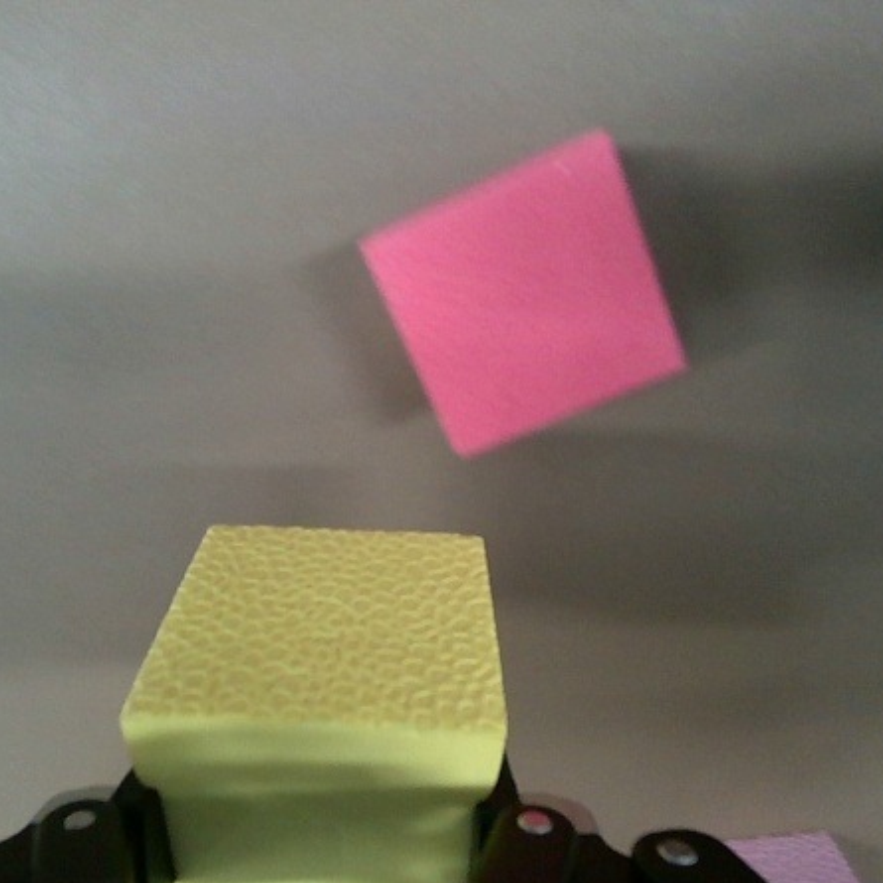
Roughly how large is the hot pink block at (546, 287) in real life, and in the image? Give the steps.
Physical size ~ 5.9 cm
Edge pixels: (407, 345), (646, 247)
Size in the image = sqrt((646 - 407)**2 + (345 - 247)**2) = 258 px
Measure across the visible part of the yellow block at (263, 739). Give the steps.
Physical size ~ 5.7 cm
Edge pixels: (126, 739), (504, 739)
Size in the image = 504 - 126 = 378 px
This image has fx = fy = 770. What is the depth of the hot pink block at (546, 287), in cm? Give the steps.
Depth = focal length * physical size / size in the image = 770 * 5.9 / 258 = 17.6 cm
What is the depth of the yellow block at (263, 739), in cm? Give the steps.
Depth = focal length * physical size / size in the image = 770 * 5.7 / 378 = 11.6 cm
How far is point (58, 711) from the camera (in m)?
0.31
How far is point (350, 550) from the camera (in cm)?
15.7
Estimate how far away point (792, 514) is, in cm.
26.0
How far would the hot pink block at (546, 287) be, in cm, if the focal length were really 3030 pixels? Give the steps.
Depth = focal length * physical size / size in the image = 3030 * 5.9 / 258 = 69.3 cm
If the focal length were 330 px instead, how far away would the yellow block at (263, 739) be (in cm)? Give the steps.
Depth = focal length * physical size / size in the image = 330 * 5.7 / 378 = 5.0 cm
